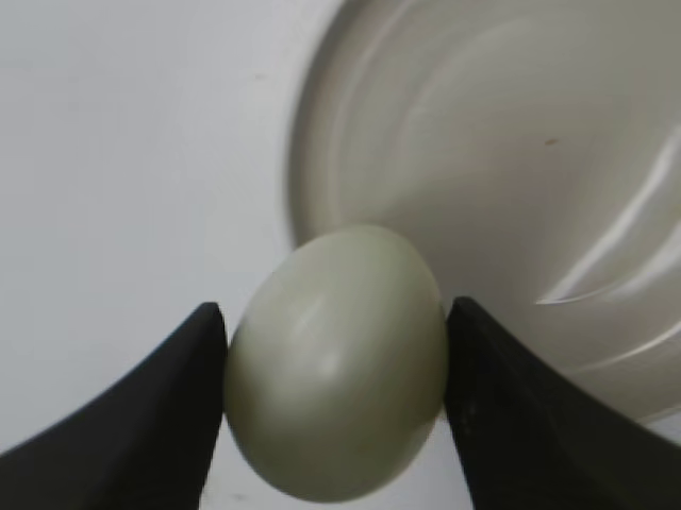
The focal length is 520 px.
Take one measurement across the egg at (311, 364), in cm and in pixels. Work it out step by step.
True span ≈ 4.6 cm
Edges: (227, 364), (447, 364)
Span in pixels = 447 − 227 = 220 px
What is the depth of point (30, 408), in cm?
27.9
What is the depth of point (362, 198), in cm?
20.3
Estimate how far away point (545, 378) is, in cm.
8.6
